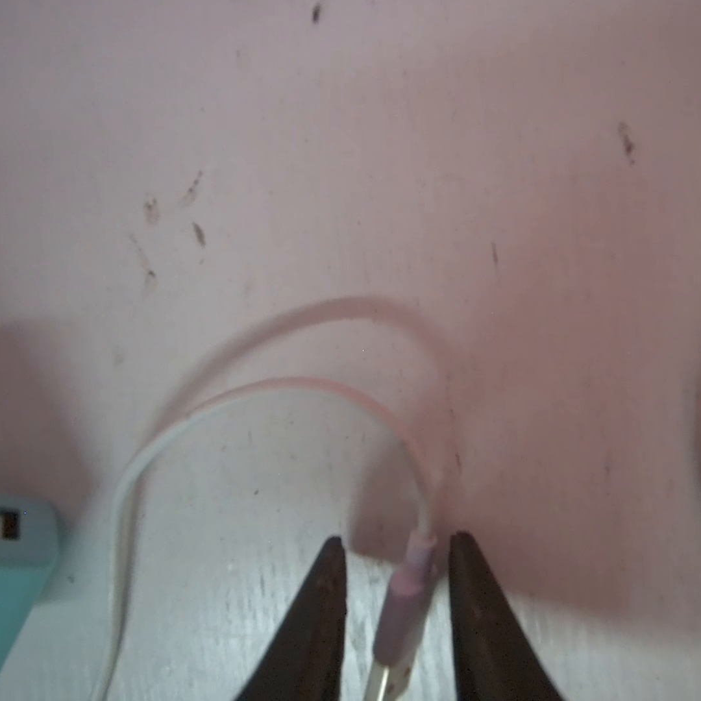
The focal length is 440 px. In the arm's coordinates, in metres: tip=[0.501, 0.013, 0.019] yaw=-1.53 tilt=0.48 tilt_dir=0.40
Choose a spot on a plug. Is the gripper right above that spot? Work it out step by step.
Plug: pixel (408, 602)
Where the gripper would land: (408, 553)
Offset right in the image ≈ 0.001 m
Offset up in the image ≈ -0.008 m
Image right, in the arm's axes = (cos(yaw), sin(yaw)) = (cos(-1.53), sin(-1.53)) = (0.041, -0.999)
Image up, in the arm's axes = (-sin(yaw), cos(yaw)) = (0.999, 0.041)
Move = offset right × image right + offset up × image up = 0.001 × (0.041, -0.999) + (-0.008) × (0.999, 0.041) = (-0.008, -0.001) m
Target = tip + move = (0.501, 0.013) + (-0.008, -0.001) = (0.493, 0.012) m
Distance to move = √((-0.008)² + (-0.001)²) = 0.008 m
Lined up (within 0.02 m)? 0.008 < 0.02, so yes
